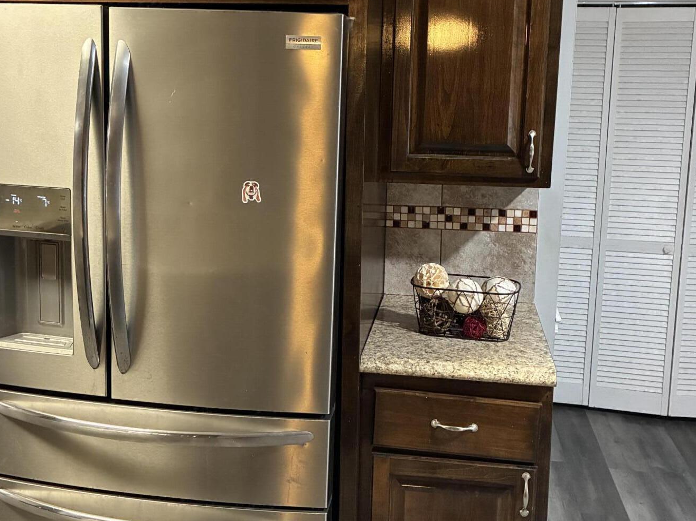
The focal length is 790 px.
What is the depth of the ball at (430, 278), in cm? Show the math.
Endpoints: (412, 280), (449, 280)
True size ≈ 10.4 cm
Size in the image = 449 - 412 = 37 px
Distance = focal length * true size / size in the image = 790 * 10.4 / 37 = 222.1 cm
